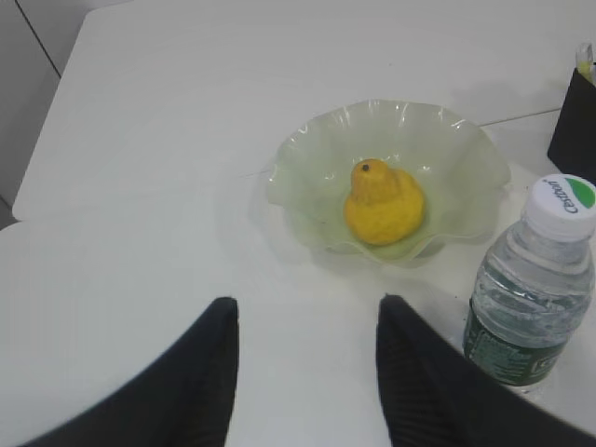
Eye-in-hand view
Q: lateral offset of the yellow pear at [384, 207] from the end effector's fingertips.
right by 2.8 inches
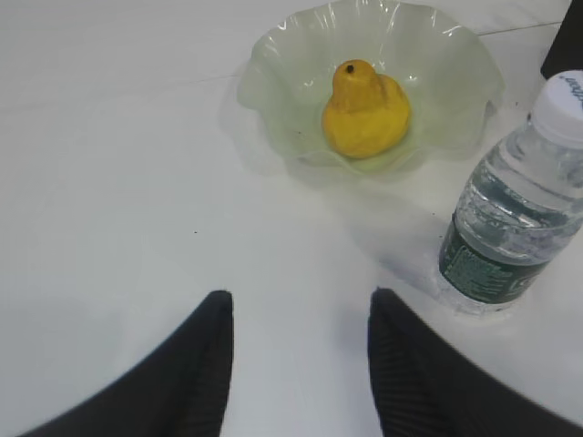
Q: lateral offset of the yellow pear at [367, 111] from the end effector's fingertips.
right by 2.2 inches
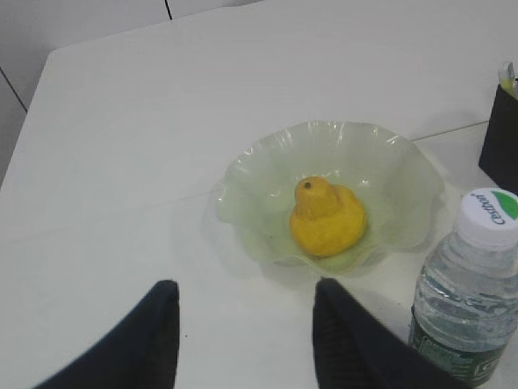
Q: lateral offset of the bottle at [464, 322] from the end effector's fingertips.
right by 5.2 inches
